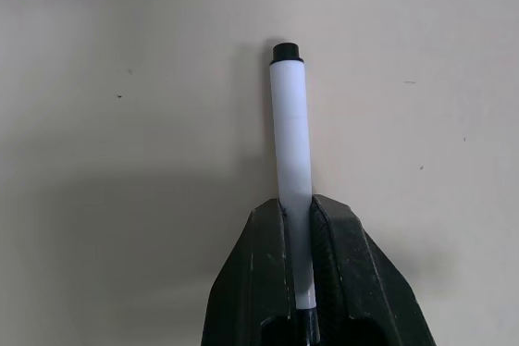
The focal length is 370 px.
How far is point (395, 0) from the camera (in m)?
0.100
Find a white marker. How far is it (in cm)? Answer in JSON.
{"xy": [287, 67], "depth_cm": 9.5}
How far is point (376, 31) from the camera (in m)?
0.100
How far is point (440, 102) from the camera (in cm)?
10.3
